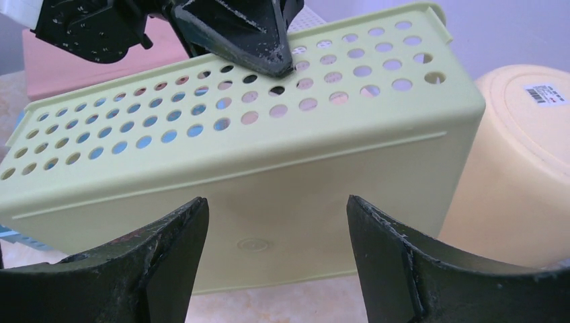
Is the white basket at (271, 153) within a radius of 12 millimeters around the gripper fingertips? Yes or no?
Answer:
No.
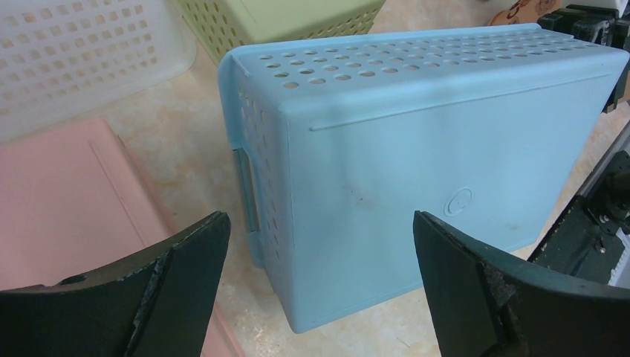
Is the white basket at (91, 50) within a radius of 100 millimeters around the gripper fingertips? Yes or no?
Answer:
No.
